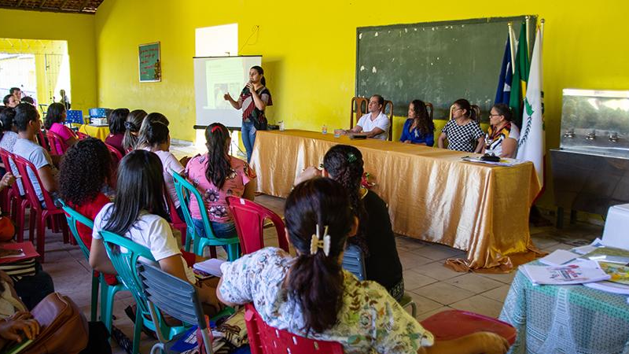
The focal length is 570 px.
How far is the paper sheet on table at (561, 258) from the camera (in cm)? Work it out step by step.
Opposite edges: (539, 261), (576, 253)
Real span ≈ 14.6 cm
Span in the image = √((576 − 539)² + (261 − 253)²) = 38 px
Depth = focal length × real span / span in the image = 570 × 14.6 / 38 = 219.0 cm
